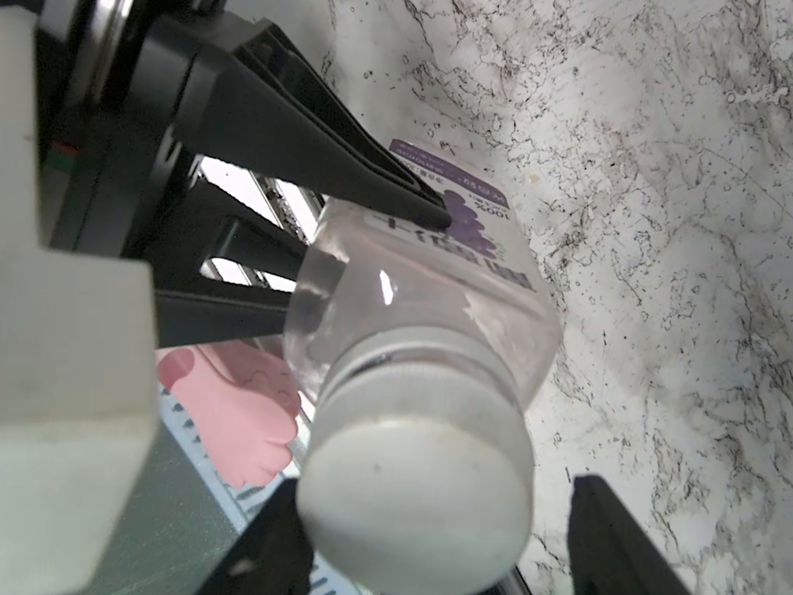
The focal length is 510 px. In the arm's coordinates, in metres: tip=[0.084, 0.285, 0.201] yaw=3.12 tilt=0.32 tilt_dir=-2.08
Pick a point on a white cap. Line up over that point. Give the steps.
White cap: at (417, 506)
Going straight down, the gripper lands at: (452, 513)
Offset right in the image ≈ -0.008 m
Offset up in the image ≈ 0.009 m
Image right, in the arm's axes = (cos(yaw), sin(yaw)) = (cos(3.12), sin(3.12)) = (-1.000, 0.022)
Image up, in the arm's axes = (-sin(yaw), cos(yaw)) = (-0.022, -1.000)
Move = offset right × image right + offset up × image up = -0.008 × (-1.000, 0.022) + 0.009 × (-0.022, -1.000) = (0.008, -0.009) m
New position = tip + move = (0.084, 0.285) + (0.008, -0.009) = (0.092, 0.276) m
Length of the move = √(0.008² + (-0.009)²) = 0.012 m
Already lined up (within 0.02 m)? 0.012 < 0.02, so yes
